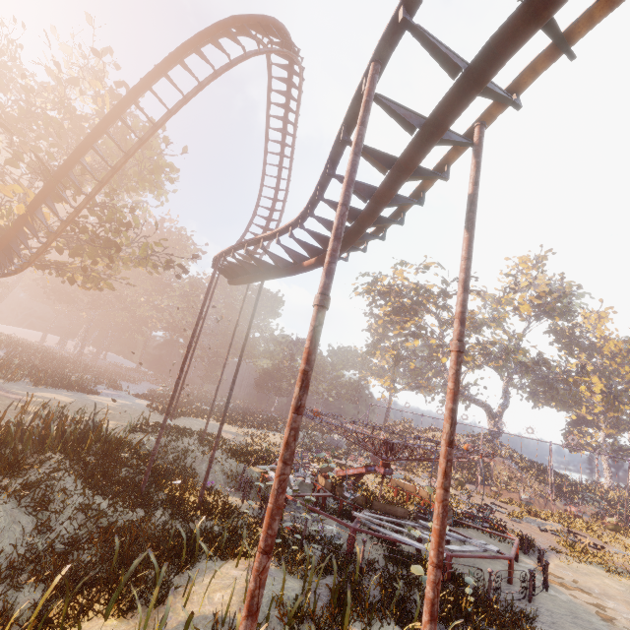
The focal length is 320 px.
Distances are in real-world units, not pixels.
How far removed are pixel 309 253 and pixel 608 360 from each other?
2917 inches

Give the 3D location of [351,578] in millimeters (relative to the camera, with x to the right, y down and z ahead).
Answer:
(1055, 7523, 9000)

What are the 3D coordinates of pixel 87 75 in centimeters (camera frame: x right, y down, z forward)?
(-1460, -1536, 2019)

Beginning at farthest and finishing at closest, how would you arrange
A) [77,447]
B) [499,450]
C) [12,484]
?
[499,450]
[77,447]
[12,484]

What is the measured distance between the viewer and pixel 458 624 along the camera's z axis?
26.0 ft

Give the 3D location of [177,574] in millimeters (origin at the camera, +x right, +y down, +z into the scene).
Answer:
(-3351, 6330, 7688)

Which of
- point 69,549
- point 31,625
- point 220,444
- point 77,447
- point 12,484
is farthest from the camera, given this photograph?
point 220,444

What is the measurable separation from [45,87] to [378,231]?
1954cm

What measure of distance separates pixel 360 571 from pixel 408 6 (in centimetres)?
1302

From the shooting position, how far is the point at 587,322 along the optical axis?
61844mm

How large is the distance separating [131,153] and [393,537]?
61.2ft

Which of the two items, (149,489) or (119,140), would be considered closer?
(149,489)

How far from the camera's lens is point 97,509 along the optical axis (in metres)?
9.17

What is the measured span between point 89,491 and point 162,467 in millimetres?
5546

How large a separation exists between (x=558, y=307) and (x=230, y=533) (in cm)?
5332

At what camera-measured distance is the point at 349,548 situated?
986cm

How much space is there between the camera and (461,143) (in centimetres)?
533

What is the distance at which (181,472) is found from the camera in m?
15.1

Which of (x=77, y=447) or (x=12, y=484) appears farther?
(x=77, y=447)

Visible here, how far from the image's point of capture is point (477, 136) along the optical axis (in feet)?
17.5

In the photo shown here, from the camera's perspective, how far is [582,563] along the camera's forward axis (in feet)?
48.8

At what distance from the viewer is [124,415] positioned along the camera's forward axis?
21953 mm

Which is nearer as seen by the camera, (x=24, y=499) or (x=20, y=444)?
(x=24, y=499)
